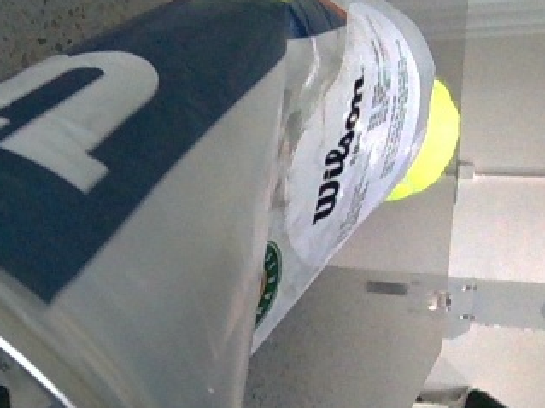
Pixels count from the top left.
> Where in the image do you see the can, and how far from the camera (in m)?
<132, 197>, 0.074 metres
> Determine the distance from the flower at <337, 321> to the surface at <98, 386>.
This image doesn't seem to have a flower in it.
